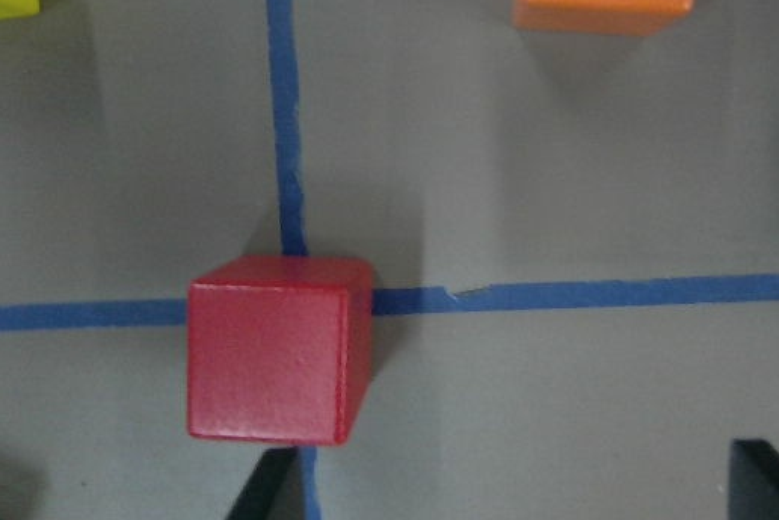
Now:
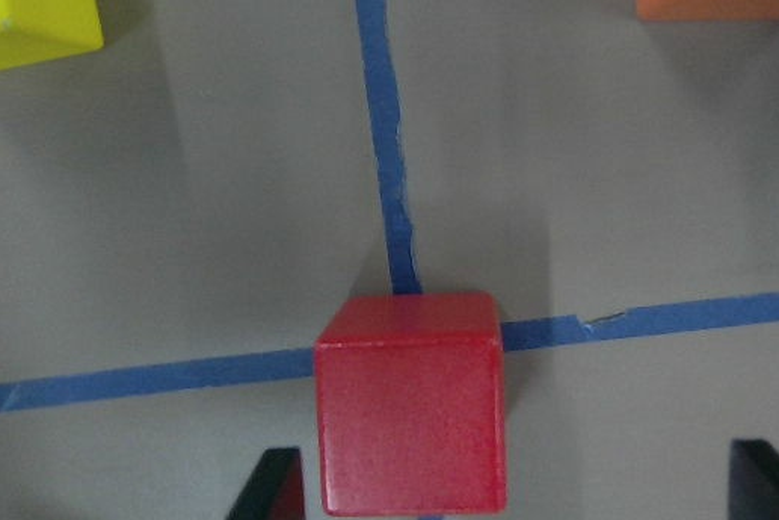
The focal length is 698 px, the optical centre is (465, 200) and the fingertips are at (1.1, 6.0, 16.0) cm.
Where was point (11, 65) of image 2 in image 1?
out of view
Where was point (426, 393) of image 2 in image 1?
[285, 336]
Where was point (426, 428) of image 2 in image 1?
[284, 367]
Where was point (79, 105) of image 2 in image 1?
[15, 62]
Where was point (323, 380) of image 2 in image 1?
[195, 317]
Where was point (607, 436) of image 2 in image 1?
[465, 398]
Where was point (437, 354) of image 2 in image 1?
[296, 301]
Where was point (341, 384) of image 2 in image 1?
[211, 322]
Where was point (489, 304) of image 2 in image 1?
[365, 270]
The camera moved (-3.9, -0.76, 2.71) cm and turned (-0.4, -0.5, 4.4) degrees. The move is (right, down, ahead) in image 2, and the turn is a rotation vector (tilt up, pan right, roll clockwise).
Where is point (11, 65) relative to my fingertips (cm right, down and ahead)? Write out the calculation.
In image 1: out of view, so can't triangulate
Depth ~ 21.7 cm
Right of the camera = (x - centre x) * depth / focal length = (11 - 465) * 21.7 / 698 = -14.1 cm
Down from the camera = (y - centre y) * depth / focal length = (65 - 200) * 21.7 / 698 = -4.2 cm
From the fingertips = (right, down, depth) - fingertips = (-14.1, -4.2, 21.7) - (1.1, 6.0, 16.0) = (-15.2, -10.2, 5.7) cm
Is that point where the fingertips would close? no
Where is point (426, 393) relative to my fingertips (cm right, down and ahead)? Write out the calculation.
In image 1: (285, 336)
Lens distortion: small
Without the rotation = (285, 336) rotated by (0.4, 0.5, -4.4) degrees = (302, 344)
Shift in x = 302 - 426 = -124 px
Pixels from centre = 302 - 465 = -163 px
Depth = (focal length * move right - pixels from centre * move ahead) / shift = (698 * (-3.9) - (-163) * 2.71) / (-124) = (-2722.2 - (-441.73)) / (-124) = -2280.47 / (-124) = 18.4 cm
Right of the camera = (x - centre x) * depth / focal length = (426 - 465) * 18.4 / 698 = -1.0 cm
Down from the camera = (y - centre y) * depth / focal length = (393 - 200) * 18.4 / 698 = 5.1 cm
From the fingertips = (right, down, depth) - fingertips = (-1.0, 5.1, 18.4) - (1.1, 6.0, 16.0) = (-2.1, -0.9, 2.4) cm
Is that point where the fingertips would close? no
